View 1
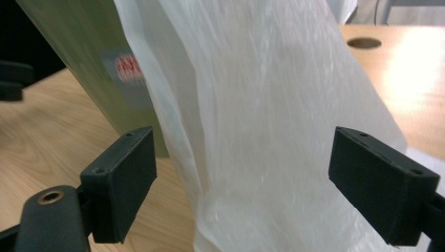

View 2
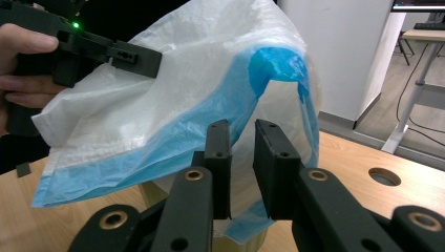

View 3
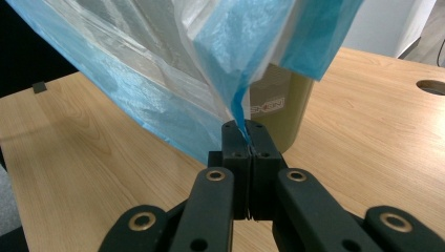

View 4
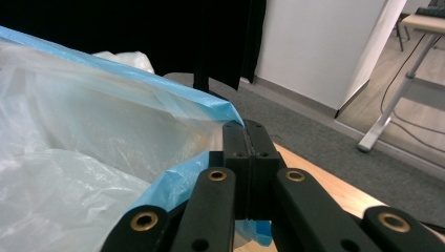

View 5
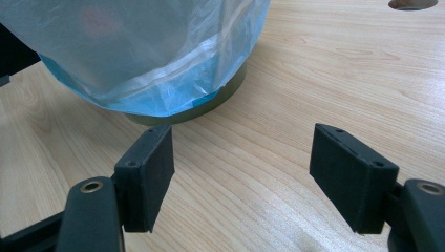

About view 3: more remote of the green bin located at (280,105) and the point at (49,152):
the point at (49,152)
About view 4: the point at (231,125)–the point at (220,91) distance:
177.6 cm
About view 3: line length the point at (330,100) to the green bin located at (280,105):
17.6 cm
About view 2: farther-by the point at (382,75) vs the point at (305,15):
33.1 cm
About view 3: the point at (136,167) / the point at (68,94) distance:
26.1 cm
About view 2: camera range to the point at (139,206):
36.2 cm
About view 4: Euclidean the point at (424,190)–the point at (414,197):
10.3 cm
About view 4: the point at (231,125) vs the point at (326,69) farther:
the point at (326,69)
